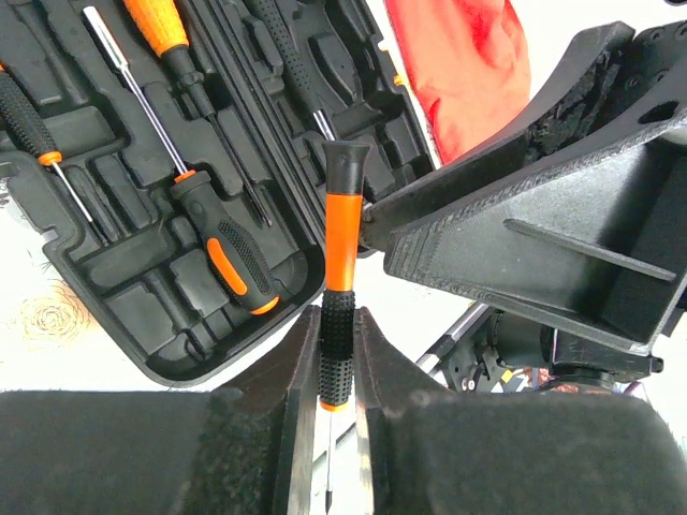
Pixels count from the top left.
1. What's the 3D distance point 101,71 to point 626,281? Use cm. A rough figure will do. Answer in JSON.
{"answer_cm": 27}
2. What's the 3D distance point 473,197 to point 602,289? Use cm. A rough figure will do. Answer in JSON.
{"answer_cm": 5}
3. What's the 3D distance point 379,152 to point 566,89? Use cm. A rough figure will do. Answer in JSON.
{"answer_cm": 22}
